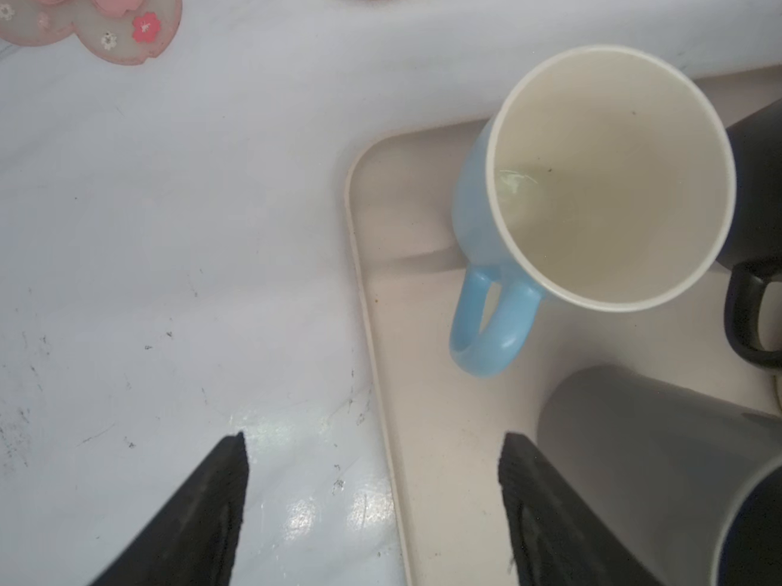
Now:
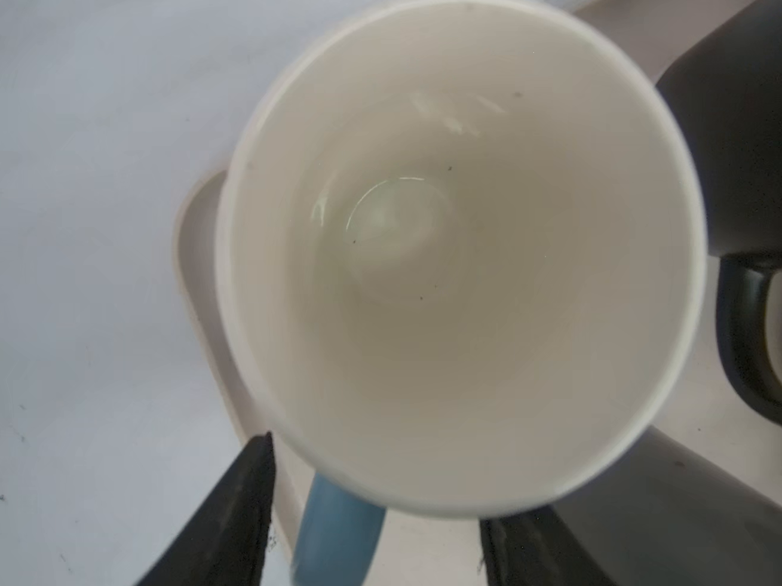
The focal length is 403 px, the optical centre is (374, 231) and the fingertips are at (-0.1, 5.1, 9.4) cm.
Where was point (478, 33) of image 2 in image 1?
[630, 72]
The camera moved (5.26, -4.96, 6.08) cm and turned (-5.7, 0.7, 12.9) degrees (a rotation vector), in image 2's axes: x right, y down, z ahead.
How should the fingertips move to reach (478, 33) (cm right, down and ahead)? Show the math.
Same point in image 1: (630, 72)
Lens distortion: small
Without the rotation = (630, 72) rotated by (5.7, -0.7, -12.9) degrees = (588, -31)
Disparity in x = 588 - 478 = 110 px
Pixels from centre = 588 - 374 = 214 px
Depth = (focal length * move right - pixels from centre * move ahead) / disparity = (403 * 5.26 - 214 * 6.08) / 110 = (2119.78 - 1301.12) / 110 = 818.66 / 110 = 7.4 cm
Right of the camera: about 1.9 cm
Down from the camera: about -3.4 cm
From the fingertips = (right, down, depth) - fingertips = (1.9, -3.4, 7.4) - (-0.1, 5.1, 9.4) = (2.0, -8.5, -2.0) cm
Between the fingers? no
